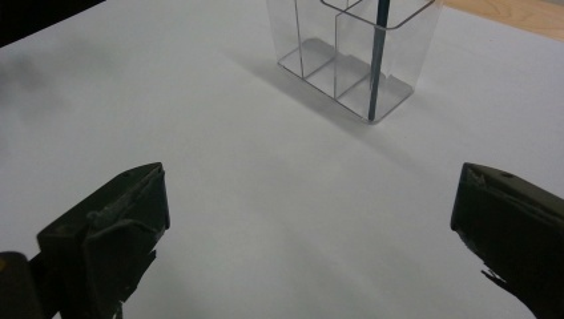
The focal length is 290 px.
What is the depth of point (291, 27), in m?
0.238
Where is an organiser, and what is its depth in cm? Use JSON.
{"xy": [346, 60], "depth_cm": 21.1}
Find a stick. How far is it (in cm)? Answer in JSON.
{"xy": [377, 60], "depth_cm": 18.9}
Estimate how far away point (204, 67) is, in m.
0.314
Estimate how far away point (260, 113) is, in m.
0.263
